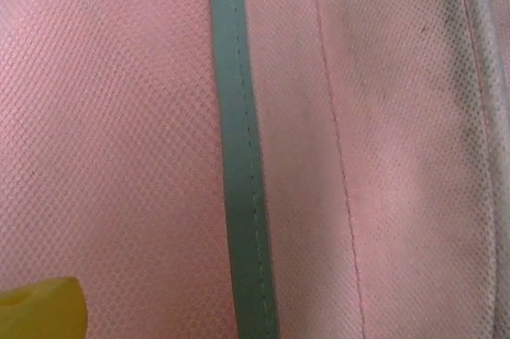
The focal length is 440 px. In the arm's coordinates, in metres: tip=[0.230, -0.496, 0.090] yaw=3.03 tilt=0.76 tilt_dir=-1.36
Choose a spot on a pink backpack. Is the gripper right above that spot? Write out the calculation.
Pink backpack: pixel (268, 199)
Going straight down, the gripper lands at: (283, 302)
Offset right in the picture ≈ 0.000 m
Offset up in the picture ≈ 0.021 m
Picture right, in the arm's axes = (cos(yaw), sin(yaw)) = (cos(3.03), sin(3.03)) = (-0.994, 0.111)
Picture up, in the arm's axes = (-sin(yaw), cos(yaw)) = (-0.111, -0.994)
Move = offset right × picture right + offset up × picture up = 0.000 × (-0.994, 0.111) + 0.021 × (-0.111, -0.994) = (-0.002, -0.021) m
Target = tip + move = (0.230, -0.496) + (-0.002, -0.021) = (0.228, -0.517) m
Distance to move = √((-0.002)² + (-0.021)²) = 0.021 m
Lined up (within 0.02 m)? 0.021 ≥ 0.02, so no
